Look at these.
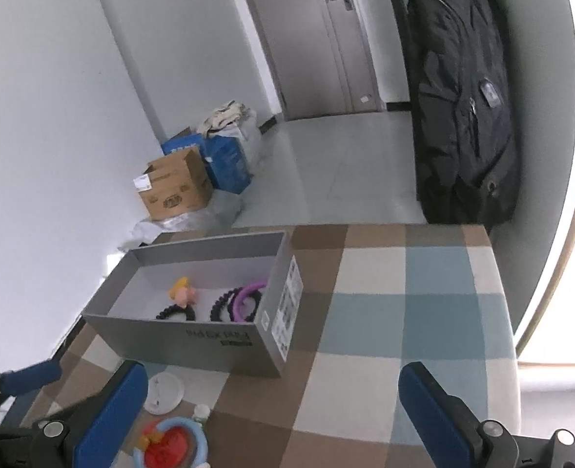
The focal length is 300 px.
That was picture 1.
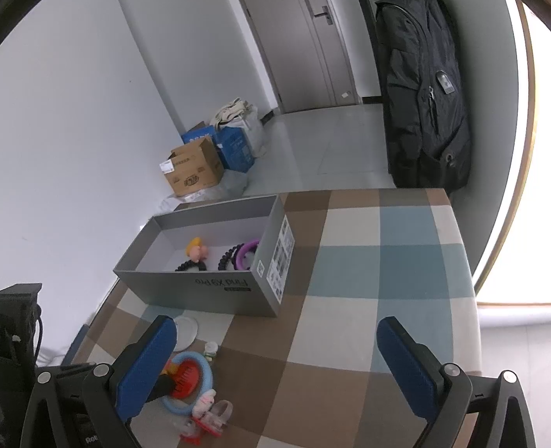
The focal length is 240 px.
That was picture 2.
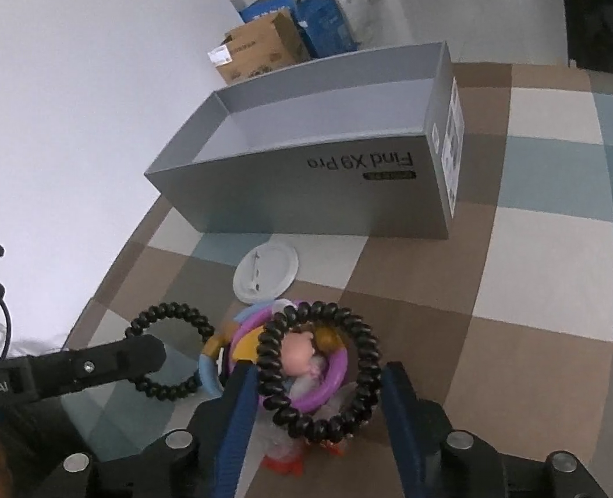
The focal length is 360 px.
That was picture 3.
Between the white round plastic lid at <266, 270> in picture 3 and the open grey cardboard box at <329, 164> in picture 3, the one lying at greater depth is the white round plastic lid.
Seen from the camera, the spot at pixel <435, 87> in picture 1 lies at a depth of 0.339 metres.
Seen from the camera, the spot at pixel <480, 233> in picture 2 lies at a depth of 0.302 metres.
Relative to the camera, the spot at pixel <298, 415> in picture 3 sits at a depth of 0.110 metres.
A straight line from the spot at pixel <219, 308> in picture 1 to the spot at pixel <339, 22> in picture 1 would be 2.396 metres long.
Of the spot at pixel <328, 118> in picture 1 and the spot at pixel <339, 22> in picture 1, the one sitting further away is the spot at pixel <328, 118> in picture 1.
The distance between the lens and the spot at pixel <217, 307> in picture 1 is 0.270 metres.
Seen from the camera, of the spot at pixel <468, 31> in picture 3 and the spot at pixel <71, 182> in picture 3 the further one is the spot at pixel <468, 31> in picture 3.
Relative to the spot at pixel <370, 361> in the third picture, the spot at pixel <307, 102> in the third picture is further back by 0.121 metres.
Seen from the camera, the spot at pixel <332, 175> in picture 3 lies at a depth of 0.159 metres.
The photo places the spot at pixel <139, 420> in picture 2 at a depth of 0.137 metres.
